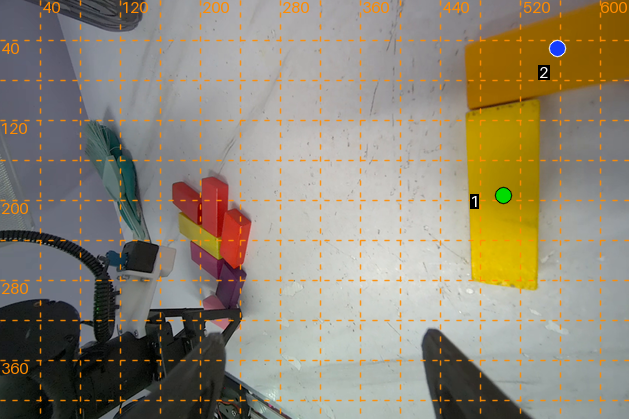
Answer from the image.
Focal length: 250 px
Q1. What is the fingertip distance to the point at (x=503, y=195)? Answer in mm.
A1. 113

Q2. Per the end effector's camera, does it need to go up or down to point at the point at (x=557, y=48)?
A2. up

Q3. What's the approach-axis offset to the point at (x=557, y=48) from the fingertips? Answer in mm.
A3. 61

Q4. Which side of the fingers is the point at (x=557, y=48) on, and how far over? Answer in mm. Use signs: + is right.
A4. +100

